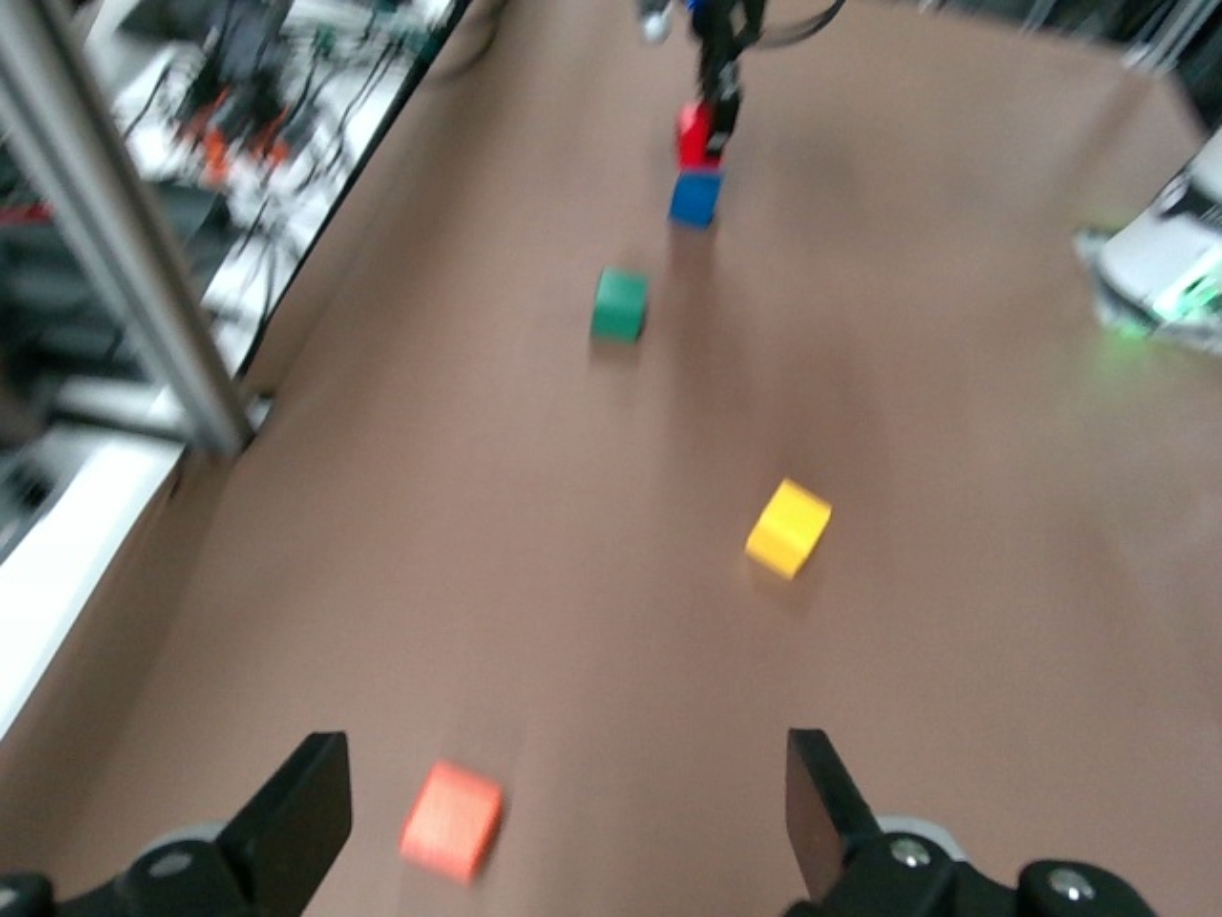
**In a left-right mirrored copy of the photo, which side of the blue block at pixel (694, 205) is the red block at pixel (455, 812) on, right or left?**
right

**To slide the yellow block at pixel (795, 516) toward the centre of the photo, which side of it should I push, left or right?**
right

**Cropping slivers off the image's upper edge, which object is lost sooner, the green block at pixel (621, 291) or the red block at pixel (455, 812)?**
the green block

**If only the right half of the picture were blacked out, would the yellow block at pixel (795, 516) be mostly blacked out too?**
yes

**First claim: the red block at pixel (455, 812) is nearer the camera than the blue block at pixel (694, 205). Second claim: the blue block at pixel (694, 205) is nearer the camera than the red block at pixel (455, 812). Which is false, the second claim or the first claim?**
the second claim

